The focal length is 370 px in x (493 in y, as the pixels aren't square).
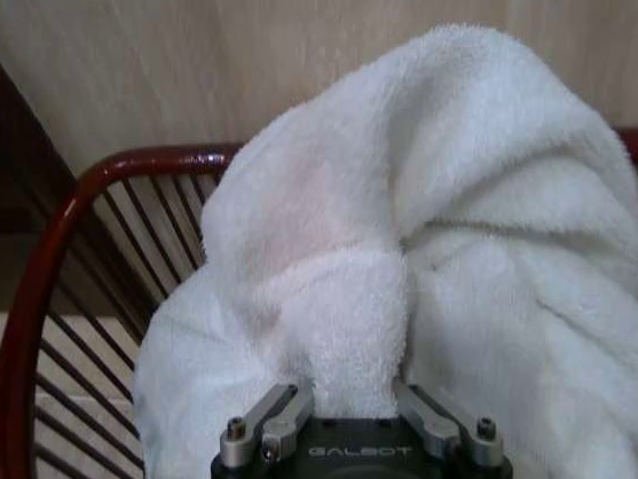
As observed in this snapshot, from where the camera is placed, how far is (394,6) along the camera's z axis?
0.20 m

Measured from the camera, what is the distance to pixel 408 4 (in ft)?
0.67

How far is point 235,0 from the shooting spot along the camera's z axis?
8.63 inches

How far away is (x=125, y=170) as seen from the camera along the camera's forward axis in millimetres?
272

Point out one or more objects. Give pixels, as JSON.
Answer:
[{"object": "white towel", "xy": [440, 261]}]

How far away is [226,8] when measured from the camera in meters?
0.22
